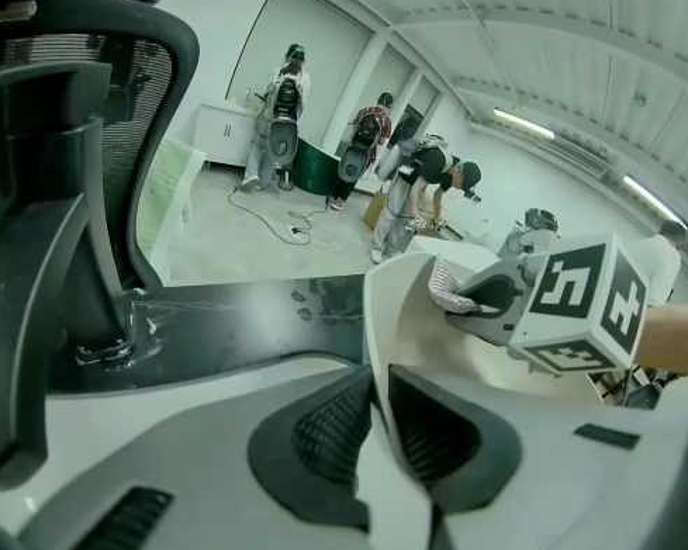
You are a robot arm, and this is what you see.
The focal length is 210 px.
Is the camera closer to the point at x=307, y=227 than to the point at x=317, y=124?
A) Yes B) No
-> A)
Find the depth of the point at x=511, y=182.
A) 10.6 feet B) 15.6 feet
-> A)
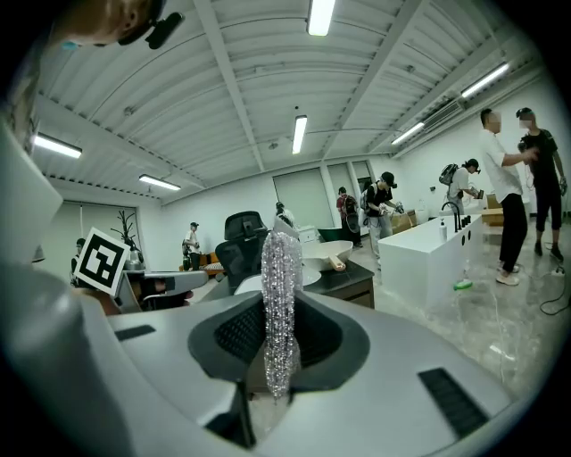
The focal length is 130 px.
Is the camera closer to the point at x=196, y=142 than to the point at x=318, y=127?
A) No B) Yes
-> B)
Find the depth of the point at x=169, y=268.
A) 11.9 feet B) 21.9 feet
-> A)
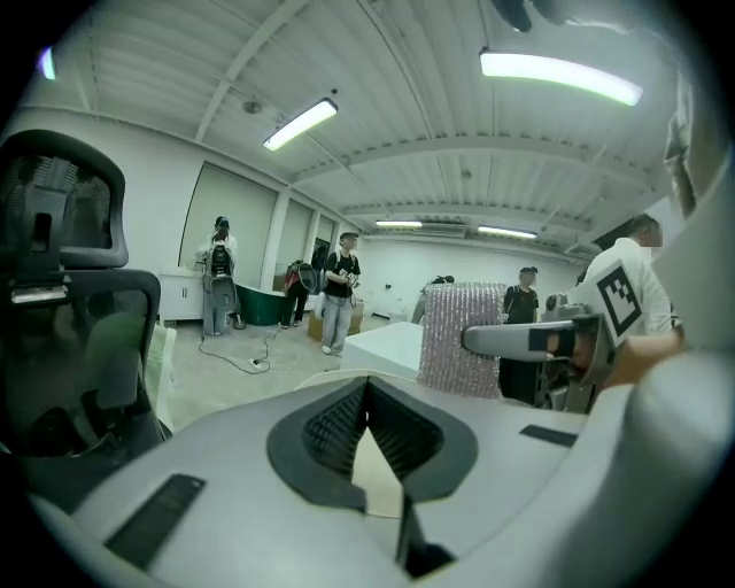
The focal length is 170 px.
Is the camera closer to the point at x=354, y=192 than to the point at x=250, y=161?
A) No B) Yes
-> A)
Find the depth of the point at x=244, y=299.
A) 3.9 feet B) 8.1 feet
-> B)
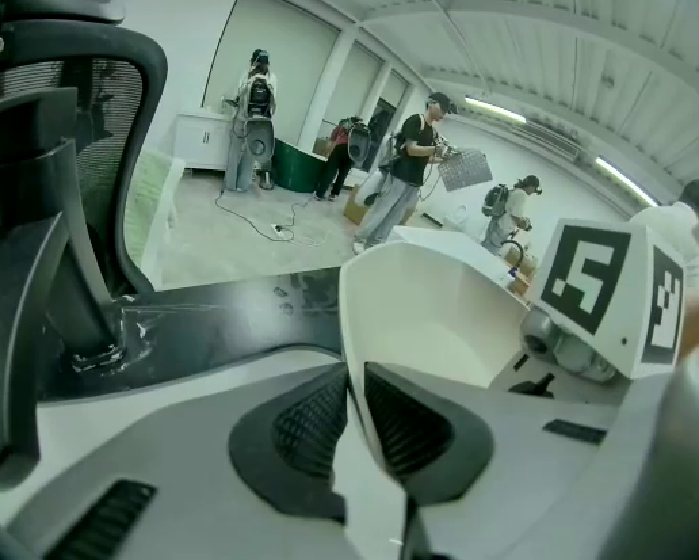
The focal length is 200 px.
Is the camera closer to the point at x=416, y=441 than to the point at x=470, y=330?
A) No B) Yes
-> B)
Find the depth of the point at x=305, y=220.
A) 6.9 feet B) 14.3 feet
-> A)
